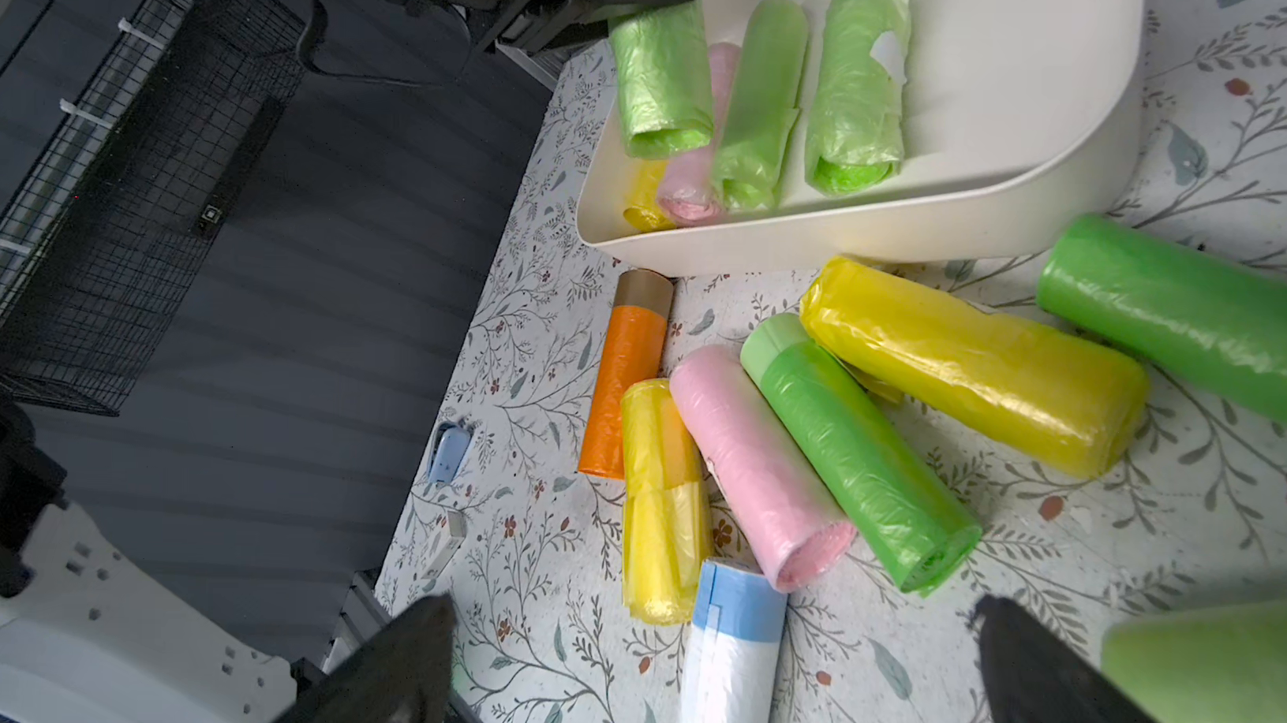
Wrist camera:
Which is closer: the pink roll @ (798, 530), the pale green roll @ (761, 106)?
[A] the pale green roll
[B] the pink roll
B
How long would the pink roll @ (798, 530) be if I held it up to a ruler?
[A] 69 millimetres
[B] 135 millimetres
B
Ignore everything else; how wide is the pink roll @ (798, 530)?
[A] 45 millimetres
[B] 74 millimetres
A
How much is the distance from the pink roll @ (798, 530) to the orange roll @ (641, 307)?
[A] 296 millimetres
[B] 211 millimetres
B
